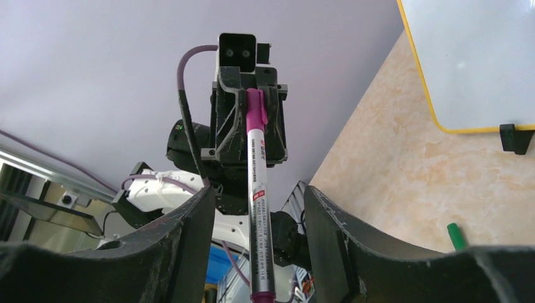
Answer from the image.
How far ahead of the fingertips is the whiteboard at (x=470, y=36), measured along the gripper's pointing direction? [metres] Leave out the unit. 0.221
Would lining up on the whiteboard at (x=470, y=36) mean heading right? yes
